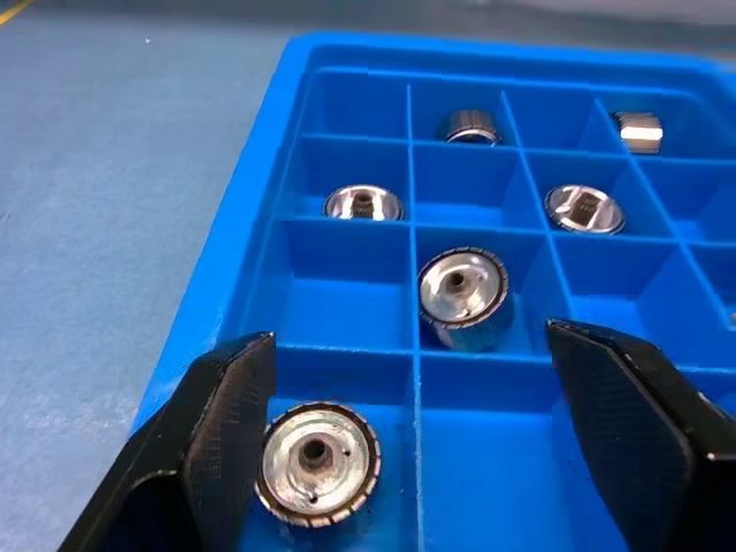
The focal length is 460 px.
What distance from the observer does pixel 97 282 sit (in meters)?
0.208

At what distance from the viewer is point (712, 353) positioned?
154 mm

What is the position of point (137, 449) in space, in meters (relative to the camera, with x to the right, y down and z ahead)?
(-0.032, 0.024, 0.062)

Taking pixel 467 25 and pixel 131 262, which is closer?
pixel 131 262

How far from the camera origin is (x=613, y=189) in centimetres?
22.0

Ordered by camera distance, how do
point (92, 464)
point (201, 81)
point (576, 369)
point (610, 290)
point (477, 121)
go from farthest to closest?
point (201, 81) → point (477, 121) → point (610, 290) → point (92, 464) → point (576, 369)

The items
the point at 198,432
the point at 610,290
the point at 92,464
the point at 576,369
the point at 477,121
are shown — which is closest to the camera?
the point at 198,432

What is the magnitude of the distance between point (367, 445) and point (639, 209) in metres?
0.159

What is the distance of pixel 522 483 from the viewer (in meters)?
0.147

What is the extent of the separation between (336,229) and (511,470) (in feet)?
0.355

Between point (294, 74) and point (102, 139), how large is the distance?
141 millimetres

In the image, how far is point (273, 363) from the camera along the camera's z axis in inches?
3.98

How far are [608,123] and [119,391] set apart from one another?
258 mm

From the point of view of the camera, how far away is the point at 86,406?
17.1cm

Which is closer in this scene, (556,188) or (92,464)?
(92,464)

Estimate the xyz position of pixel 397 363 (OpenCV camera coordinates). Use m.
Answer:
(0.009, 0.027, 0.145)

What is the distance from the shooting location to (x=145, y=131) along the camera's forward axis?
0.930 feet

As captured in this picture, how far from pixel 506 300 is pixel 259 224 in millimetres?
93

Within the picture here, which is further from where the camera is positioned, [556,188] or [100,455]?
[556,188]

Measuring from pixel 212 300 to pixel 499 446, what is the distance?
0.106 m

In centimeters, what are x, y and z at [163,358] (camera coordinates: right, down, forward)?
(-5.4, 2.1, 11.8)

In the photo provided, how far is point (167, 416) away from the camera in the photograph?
0.066 meters

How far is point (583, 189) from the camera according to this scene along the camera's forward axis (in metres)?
0.211
